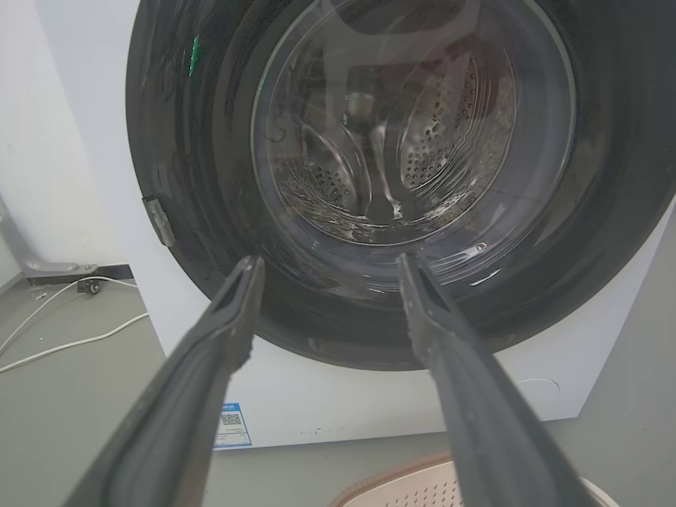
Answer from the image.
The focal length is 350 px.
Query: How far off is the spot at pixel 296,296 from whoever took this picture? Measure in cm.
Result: about 38.0 centimetres
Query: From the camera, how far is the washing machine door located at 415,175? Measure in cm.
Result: about 39.6 centimetres
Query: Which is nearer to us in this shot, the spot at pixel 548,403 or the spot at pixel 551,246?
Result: the spot at pixel 551,246
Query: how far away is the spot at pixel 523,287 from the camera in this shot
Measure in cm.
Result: about 37.5 centimetres
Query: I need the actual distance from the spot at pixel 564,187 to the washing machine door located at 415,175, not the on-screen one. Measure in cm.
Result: about 14.9 centimetres
